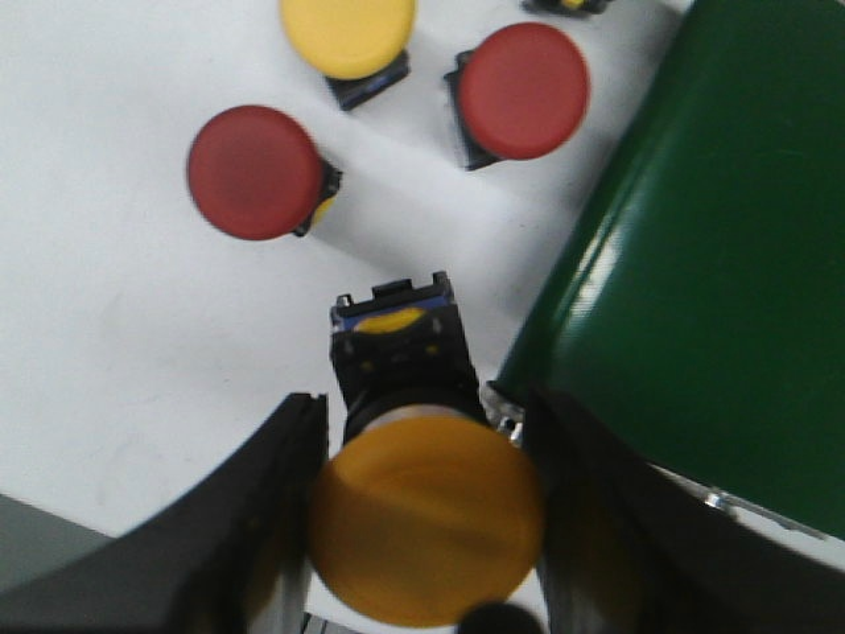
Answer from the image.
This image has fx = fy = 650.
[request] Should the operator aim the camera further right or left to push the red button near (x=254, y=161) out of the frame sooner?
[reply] Right
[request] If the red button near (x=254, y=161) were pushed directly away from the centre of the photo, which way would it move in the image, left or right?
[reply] Left
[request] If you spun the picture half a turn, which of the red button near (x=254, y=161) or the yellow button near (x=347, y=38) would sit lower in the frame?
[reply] The yellow button
